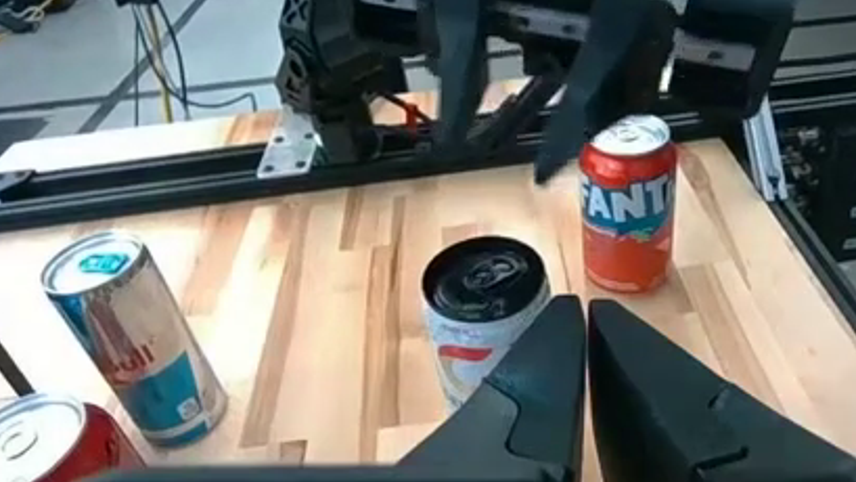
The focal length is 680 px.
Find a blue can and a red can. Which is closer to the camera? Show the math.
Blue can: at (105, 286), depth: about 35.0 cm
Red can: at (626, 162), depth: about 43.1 cm
Comparison: 35.0 < 43.1
Closer: blue can
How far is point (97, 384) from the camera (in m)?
0.466
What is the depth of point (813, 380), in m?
0.425
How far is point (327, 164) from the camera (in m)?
0.639
